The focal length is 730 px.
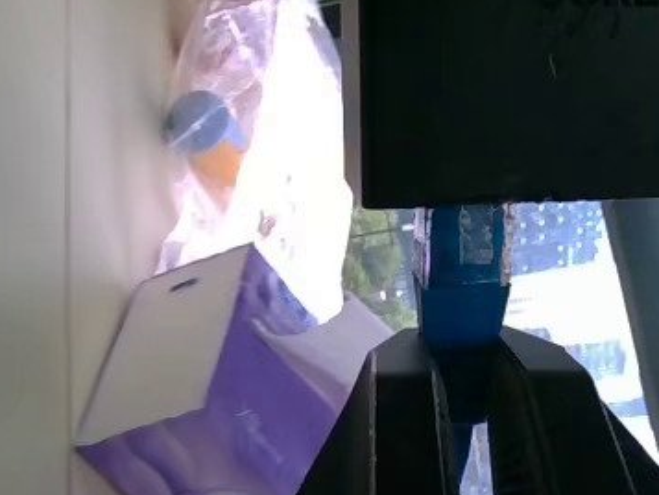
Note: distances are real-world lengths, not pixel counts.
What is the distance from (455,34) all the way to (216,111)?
355mm

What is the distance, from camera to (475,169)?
0.072m

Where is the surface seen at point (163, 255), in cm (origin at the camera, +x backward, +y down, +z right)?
(-36.8, 0.4, -8.4)

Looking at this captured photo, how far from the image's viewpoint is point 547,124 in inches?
2.80

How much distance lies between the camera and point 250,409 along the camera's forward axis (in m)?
0.260

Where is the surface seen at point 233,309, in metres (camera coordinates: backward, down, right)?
(-0.270, 0.023, -0.036)

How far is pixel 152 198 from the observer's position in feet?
1.273

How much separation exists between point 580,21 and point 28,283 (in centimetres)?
23.0

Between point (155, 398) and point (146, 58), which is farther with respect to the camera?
point (146, 58)

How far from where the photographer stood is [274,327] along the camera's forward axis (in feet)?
0.918

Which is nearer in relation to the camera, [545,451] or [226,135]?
[545,451]

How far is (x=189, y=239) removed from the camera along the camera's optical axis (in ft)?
1.223

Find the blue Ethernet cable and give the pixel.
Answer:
(460, 274)

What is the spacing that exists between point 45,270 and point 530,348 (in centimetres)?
22.6

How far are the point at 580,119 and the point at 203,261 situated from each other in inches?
10.08

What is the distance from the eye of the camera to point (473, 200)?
0.074 m

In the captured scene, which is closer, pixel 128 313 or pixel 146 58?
pixel 128 313

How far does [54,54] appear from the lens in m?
0.318
